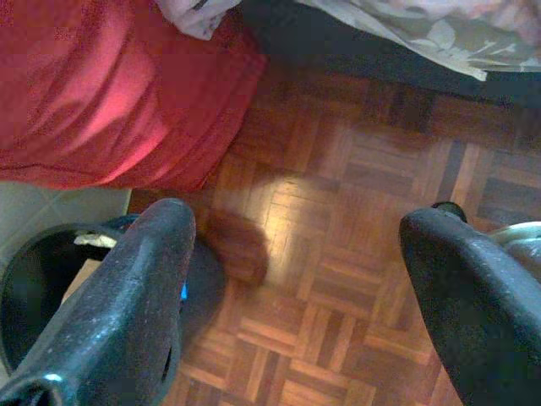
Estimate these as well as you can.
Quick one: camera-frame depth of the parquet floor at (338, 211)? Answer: Around 676 millimetres
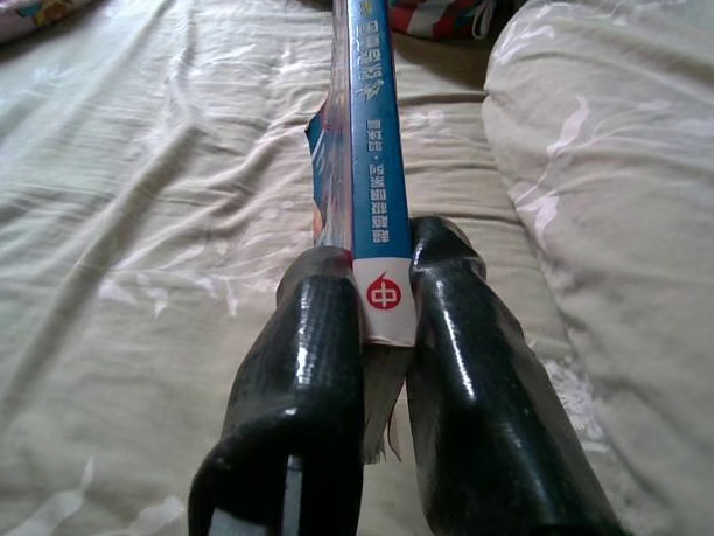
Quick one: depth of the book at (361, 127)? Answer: Around 107 millimetres
